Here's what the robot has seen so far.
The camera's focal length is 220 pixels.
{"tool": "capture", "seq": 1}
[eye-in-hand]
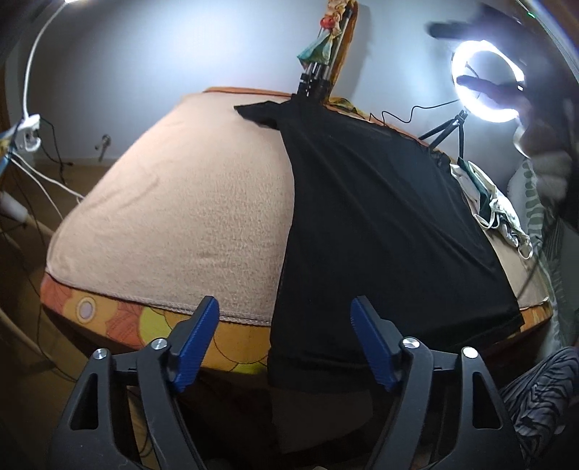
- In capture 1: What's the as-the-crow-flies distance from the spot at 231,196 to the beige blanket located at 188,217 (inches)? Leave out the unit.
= 1.8
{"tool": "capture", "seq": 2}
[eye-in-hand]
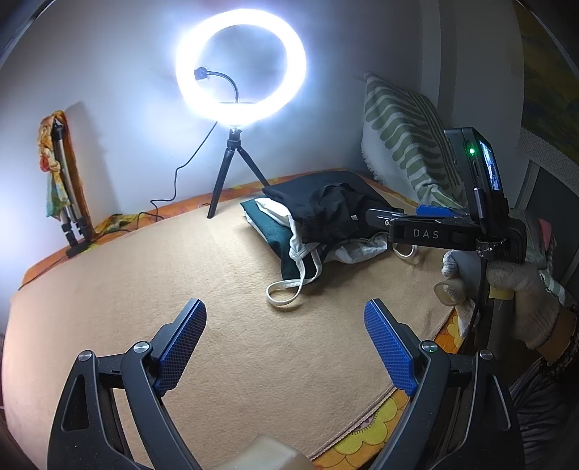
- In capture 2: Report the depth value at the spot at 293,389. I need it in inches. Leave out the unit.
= 7.9
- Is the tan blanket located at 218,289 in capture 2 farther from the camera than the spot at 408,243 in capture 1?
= yes
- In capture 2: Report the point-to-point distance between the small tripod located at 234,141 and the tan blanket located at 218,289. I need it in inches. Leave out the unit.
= 12.8
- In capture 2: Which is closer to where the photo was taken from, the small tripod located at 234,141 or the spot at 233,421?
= spot at 233,421
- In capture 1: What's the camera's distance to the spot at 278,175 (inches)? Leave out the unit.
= 9.3
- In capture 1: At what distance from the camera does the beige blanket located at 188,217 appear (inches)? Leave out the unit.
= 7.0
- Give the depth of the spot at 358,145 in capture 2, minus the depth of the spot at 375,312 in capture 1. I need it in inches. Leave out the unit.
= 27.0
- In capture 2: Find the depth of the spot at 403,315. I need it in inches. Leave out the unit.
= 10.5
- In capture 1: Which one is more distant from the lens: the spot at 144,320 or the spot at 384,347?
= spot at 144,320
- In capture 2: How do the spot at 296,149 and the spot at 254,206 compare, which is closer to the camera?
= spot at 254,206
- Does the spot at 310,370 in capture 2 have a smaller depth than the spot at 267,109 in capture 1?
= yes
